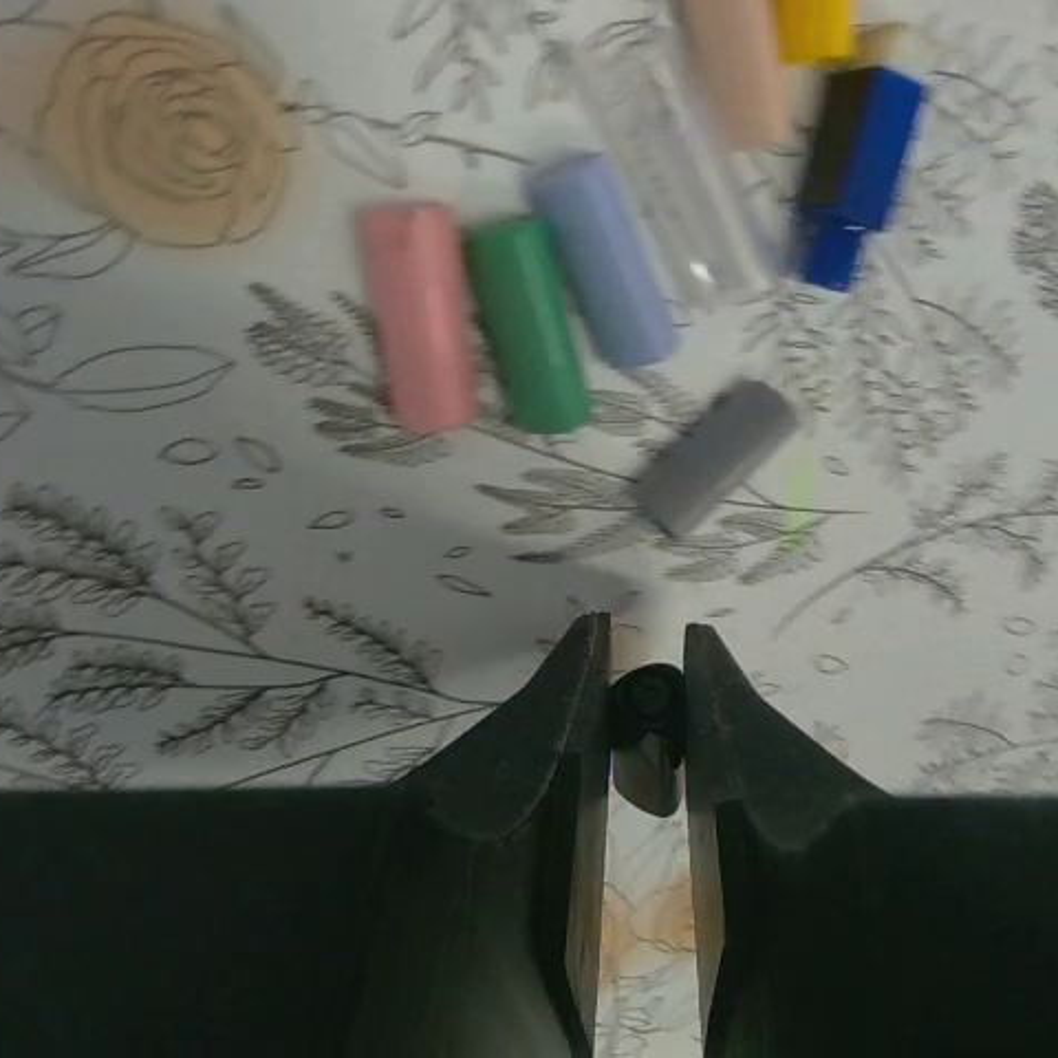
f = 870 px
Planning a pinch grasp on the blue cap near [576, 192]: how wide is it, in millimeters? I'd estimate 12mm.
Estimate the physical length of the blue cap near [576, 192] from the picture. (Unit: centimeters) Roughly 3.1cm.
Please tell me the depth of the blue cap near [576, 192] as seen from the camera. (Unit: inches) Close to 4.8in.
